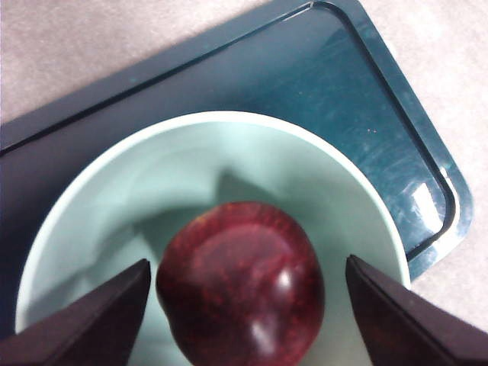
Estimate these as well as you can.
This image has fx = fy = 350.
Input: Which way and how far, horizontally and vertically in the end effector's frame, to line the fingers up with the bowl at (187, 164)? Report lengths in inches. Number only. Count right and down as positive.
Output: (-1.0, -1.1)
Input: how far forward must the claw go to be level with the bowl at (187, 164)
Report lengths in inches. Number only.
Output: 1.1
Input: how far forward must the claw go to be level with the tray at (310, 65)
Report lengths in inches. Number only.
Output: 3.7
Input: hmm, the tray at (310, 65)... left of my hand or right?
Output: right
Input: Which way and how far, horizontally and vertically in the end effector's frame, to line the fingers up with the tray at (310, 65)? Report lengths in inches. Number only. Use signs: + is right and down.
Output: (1.3, -2.6)
